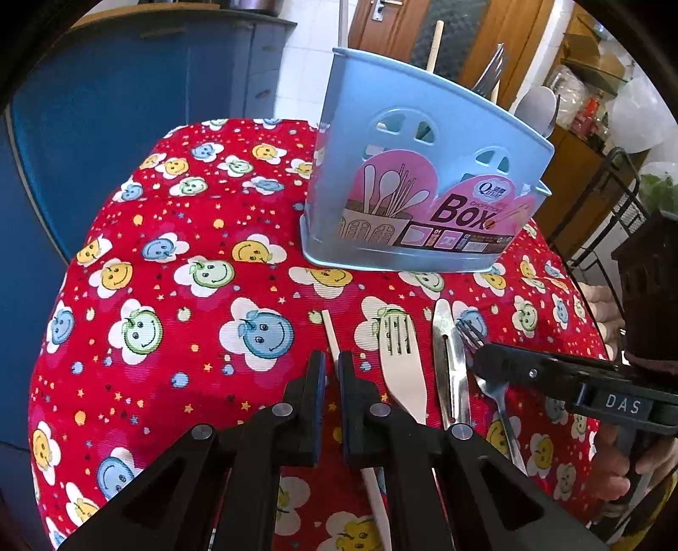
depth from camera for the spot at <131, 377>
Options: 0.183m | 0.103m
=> 0.103m
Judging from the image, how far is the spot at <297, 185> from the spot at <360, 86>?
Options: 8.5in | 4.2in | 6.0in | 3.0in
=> 6.0in
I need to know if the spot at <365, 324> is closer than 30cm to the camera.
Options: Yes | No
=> Yes
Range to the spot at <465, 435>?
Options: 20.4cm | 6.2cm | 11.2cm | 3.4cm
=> 6.2cm
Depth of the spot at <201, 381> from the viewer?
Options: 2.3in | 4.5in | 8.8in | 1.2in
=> 4.5in
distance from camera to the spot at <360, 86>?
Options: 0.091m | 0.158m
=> 0.091m
